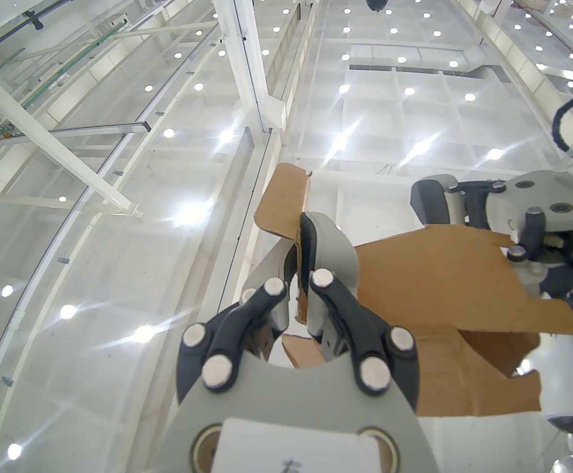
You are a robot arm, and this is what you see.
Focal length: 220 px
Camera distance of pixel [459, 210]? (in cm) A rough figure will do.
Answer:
It's roughly 20 cm from the lens.
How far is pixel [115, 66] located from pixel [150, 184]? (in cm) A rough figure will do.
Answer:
~317 cm
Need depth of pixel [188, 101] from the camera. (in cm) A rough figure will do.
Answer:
Roughly 551 cm from the viewpoint.
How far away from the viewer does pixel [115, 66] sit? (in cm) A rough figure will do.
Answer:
471 cm from the camera.
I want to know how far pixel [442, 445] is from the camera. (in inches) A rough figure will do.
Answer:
Close to 107 in.
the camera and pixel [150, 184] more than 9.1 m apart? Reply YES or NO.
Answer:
NO
